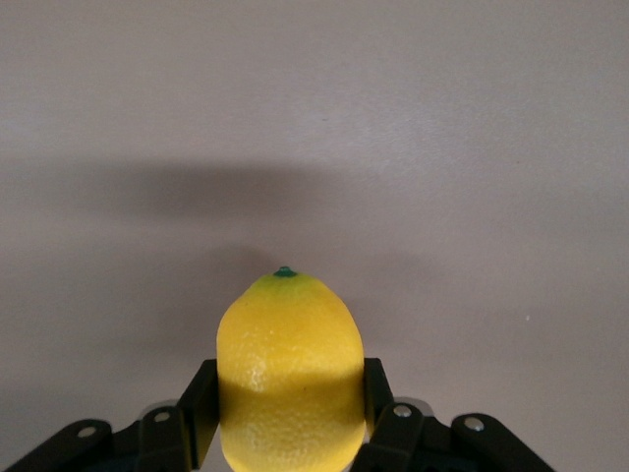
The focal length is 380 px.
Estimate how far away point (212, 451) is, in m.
0.251
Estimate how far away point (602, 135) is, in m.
0.218
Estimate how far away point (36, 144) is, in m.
0.207
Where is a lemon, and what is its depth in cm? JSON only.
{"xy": [289, 344], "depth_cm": 13.3}
